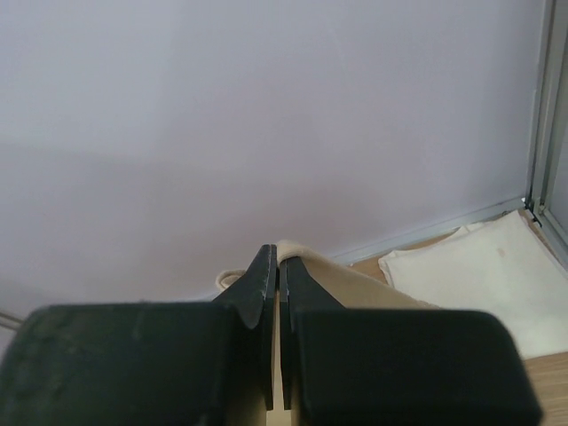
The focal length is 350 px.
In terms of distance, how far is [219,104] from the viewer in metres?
0.467

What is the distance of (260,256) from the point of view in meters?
0.130

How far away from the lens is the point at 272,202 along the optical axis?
0.620 metres

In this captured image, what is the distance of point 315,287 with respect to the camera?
0.098 metres

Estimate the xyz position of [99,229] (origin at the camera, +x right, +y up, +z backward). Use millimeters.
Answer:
(-342, -31, -637)

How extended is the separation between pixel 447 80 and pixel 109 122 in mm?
465

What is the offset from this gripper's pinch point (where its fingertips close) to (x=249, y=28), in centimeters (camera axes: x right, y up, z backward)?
(-3.8, 23.0, -24.9)

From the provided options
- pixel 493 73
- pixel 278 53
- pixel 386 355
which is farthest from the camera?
pixel 493 73

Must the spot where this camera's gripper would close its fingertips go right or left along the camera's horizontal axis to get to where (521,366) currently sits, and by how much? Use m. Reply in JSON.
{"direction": "right", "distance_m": 0.025}

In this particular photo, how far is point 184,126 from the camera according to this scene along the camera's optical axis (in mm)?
489

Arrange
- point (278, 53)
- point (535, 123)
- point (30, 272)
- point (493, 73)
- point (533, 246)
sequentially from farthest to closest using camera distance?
point (30, 272) → point (533, 246) → point (535, 123) → point (493, 73) → point (278, 53)

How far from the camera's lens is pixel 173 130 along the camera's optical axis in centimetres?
49.2

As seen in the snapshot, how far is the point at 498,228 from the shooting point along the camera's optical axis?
2.017 feet

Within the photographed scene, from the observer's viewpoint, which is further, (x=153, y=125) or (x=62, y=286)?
(x=62, y=286)

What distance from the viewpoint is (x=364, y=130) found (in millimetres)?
519

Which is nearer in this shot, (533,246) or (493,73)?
(493,73)

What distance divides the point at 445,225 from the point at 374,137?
11.22 inches

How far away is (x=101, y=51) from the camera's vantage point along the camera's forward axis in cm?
40.3

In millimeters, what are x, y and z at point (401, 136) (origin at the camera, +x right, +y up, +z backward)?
(179, 117, -532)

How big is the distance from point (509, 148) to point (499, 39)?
206 mm

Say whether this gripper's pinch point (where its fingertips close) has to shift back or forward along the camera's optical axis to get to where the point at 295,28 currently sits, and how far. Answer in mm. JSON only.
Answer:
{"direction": "forward", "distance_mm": 253}

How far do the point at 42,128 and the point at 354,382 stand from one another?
0.572 meters

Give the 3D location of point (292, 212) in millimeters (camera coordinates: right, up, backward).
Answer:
(13, 0, -642)

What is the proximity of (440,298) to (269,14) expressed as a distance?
50.9 cm

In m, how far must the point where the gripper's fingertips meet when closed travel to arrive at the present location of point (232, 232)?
0.532

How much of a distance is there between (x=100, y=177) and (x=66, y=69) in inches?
6.93

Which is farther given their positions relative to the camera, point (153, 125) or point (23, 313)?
point (23, 313)
